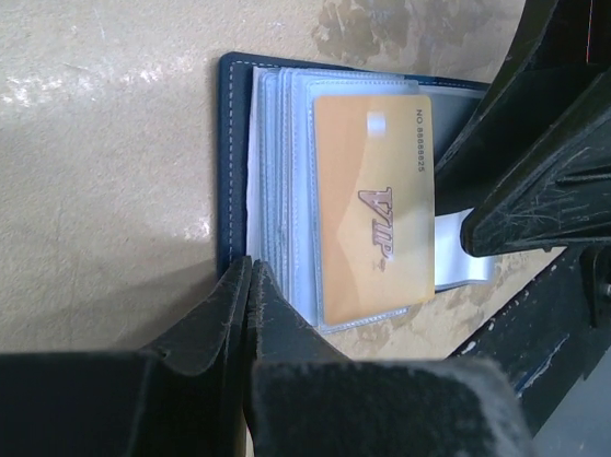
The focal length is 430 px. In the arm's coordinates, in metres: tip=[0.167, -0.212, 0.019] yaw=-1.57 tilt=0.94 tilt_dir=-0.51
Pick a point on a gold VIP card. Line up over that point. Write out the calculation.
Gold VIP card: at (373, 139)
Where the gripper would land: (240, 264)
Error right in the image ≈ 0.046 m
Error up in the image ≈ 0.047 m
Image right, in the arm's axes = (cos(yaw), sin(yaw)) = (cos(-1.57), sin(-1.57)) = (0.001, -1.000)
Image up, in the arm's axes = (-sin(yaw), cos(yaw)) = (1.000, 0.001)
Move = error right × image right + error up × image up = 0.046 × (0.001, -1.000) + 0.047 × (1.000, 0.001) = (0.047, -0.046) m
New position = tip + move = (0.167, -0.212) + (0.047, -0.046) = (0.214, -0.258) m
Length of the move = √(0.047² + (-0.046)²) = 0.066 m
Lined up before the move (within 0.02 m)? 0.066 ≥ 0.02, so no
